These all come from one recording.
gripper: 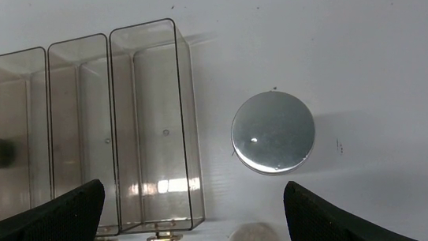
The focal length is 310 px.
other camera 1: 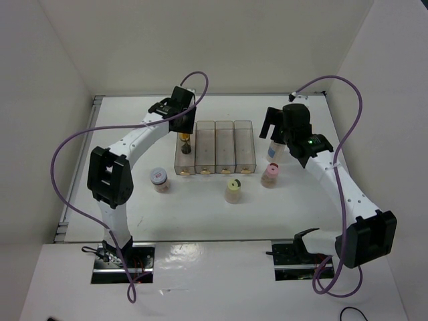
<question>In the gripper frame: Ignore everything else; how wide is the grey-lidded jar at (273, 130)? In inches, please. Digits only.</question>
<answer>2.2</answer>
